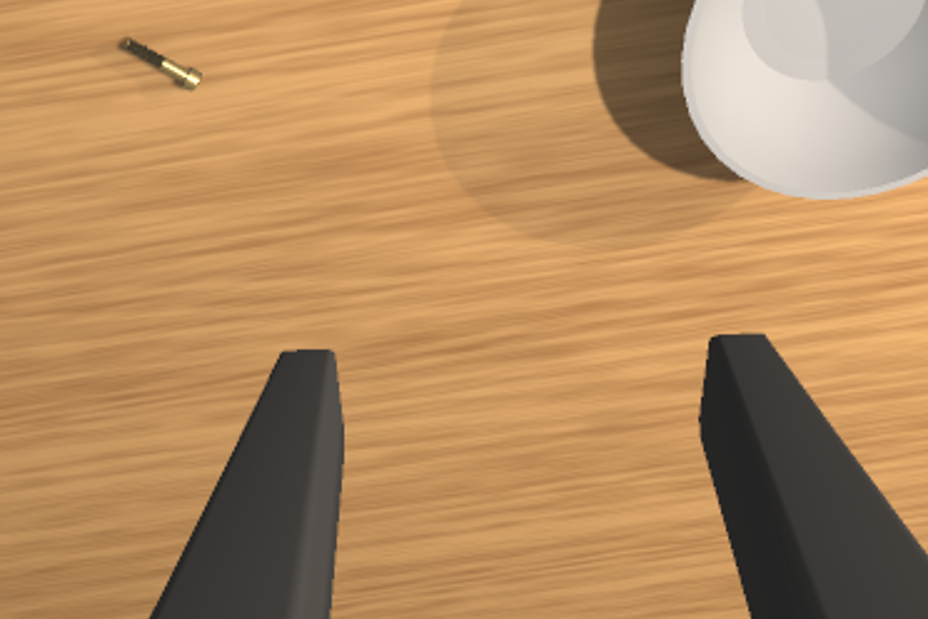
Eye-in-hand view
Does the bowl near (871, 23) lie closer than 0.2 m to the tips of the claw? no
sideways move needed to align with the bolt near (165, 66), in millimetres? left: 104 mm
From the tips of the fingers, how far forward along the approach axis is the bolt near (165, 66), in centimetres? about 25.5 cm
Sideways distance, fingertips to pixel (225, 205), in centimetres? left: 9.2 cm
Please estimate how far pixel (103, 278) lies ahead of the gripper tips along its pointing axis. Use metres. about 0.261 m
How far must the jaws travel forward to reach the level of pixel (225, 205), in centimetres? about 26.2 cm
